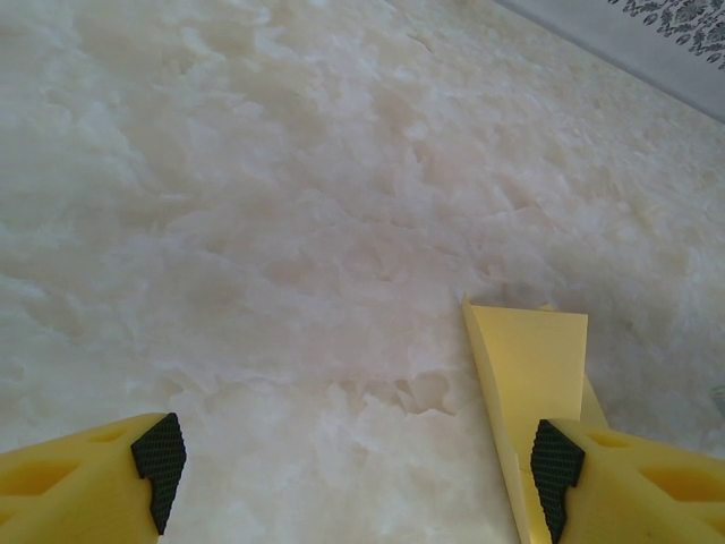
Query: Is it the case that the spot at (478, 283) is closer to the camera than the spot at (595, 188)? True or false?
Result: True.
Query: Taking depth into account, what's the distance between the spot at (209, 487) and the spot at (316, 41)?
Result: 12.6 inches.
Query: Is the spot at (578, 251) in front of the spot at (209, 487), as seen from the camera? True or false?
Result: False.
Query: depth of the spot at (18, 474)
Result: 2.7 inches.
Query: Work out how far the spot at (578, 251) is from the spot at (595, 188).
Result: 3.4 inches.
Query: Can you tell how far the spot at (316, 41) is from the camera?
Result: 13.7 inches.
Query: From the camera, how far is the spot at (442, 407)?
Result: 11.1 inches.
